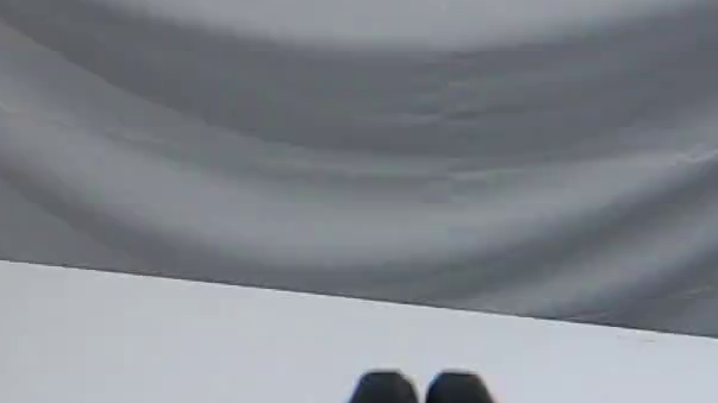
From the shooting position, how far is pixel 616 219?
1125 millimetres

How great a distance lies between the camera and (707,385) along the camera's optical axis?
0.608 metres

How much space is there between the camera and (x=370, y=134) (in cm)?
113.9

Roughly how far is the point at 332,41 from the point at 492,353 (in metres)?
0.535

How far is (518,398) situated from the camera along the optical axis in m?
0.585

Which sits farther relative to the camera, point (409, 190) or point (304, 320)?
point (409, 190)

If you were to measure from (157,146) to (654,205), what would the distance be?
53.5 cm

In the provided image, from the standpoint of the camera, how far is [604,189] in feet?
3.654

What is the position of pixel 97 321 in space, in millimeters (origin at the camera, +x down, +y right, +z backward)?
(70, -153, -648)

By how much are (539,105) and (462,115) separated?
80mm

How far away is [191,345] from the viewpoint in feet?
2.058

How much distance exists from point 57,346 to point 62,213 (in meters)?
0.657

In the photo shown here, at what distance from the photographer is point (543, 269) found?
1.177m

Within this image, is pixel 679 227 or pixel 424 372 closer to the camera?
pixel 424 372

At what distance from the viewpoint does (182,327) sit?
25.45 inches

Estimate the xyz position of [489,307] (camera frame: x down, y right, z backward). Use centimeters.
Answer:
(11.9, 14.7, -121.3)

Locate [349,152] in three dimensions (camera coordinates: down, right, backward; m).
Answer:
(-0.052, -0.010, -1.153)

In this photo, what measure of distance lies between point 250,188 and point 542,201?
317mm

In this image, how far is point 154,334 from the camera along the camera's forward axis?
0.638 metres

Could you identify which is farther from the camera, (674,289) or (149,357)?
(674,289)

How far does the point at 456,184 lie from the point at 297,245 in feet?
0.646
